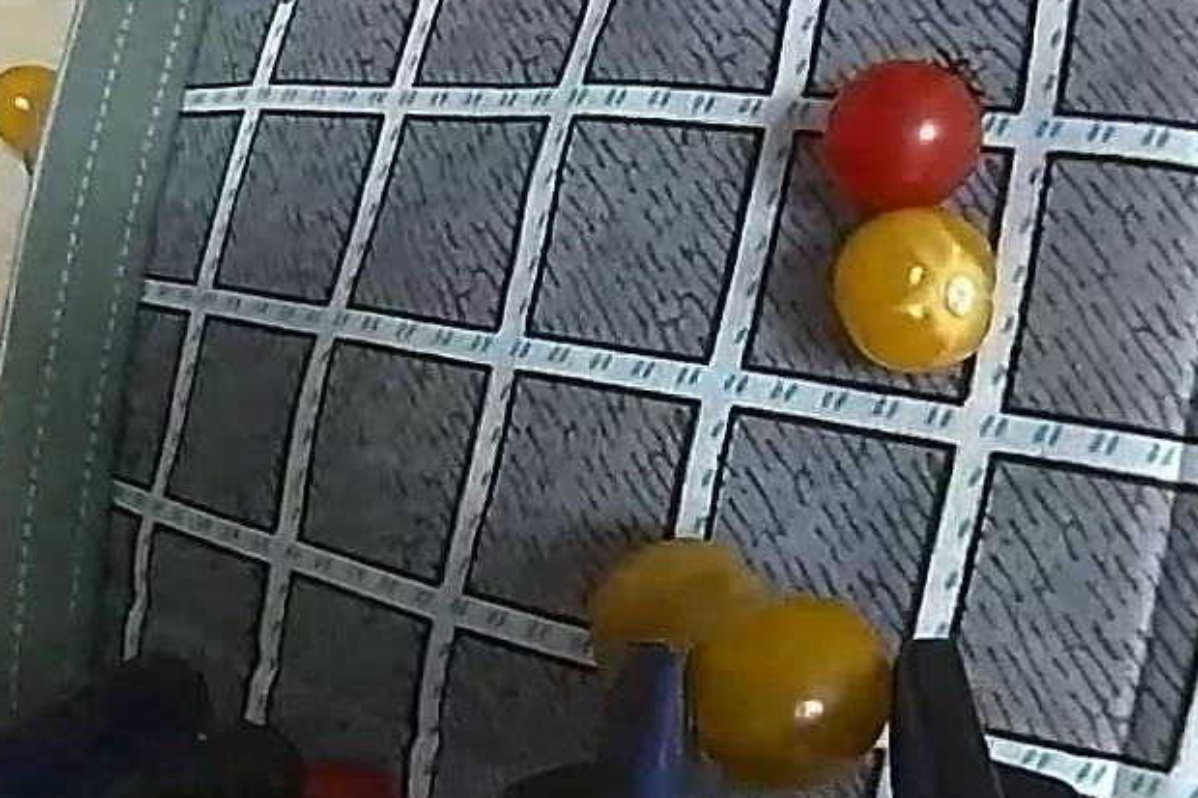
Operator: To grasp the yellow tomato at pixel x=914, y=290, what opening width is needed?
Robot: 0.8 inches
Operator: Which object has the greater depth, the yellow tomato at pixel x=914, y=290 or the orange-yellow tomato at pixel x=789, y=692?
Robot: The yellow tomato
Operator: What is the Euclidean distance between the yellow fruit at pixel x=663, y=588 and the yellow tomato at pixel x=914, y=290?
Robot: 2.0 inches
